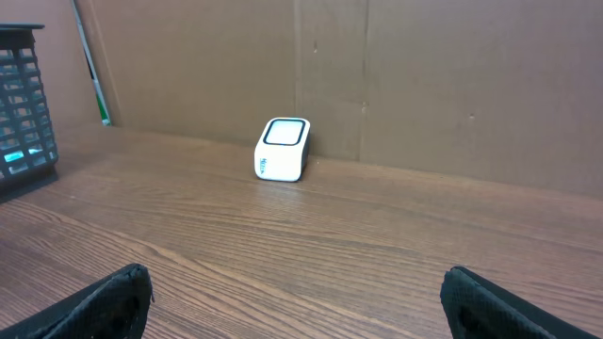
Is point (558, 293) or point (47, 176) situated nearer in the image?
point (558, 293)

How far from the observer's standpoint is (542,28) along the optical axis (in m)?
0.451

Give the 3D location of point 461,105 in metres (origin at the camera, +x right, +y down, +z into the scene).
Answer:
(0.286, -0.110, 0.535)

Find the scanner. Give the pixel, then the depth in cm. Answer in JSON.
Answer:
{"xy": [282, 149], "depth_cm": 56.1}

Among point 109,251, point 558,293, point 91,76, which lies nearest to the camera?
point 558,293

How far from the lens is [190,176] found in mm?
608

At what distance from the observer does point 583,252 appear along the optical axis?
380 mm

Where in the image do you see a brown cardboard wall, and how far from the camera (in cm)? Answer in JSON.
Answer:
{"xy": [378, 65], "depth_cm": 56.7}

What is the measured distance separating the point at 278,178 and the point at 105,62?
683 mm

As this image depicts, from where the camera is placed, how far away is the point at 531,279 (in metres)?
0.343

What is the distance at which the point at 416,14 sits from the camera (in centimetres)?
51.0

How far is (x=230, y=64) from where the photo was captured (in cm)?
69.9

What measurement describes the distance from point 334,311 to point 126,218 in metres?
0.352

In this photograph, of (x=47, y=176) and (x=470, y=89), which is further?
(x=47, y=176)

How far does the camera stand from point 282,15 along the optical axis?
605 mm

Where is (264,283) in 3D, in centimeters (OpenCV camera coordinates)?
(-3.9, 13.1, 34.5)

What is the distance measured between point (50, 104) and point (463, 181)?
108.2 cm

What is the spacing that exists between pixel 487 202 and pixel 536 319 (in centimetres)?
50.5

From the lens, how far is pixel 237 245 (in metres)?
0.410
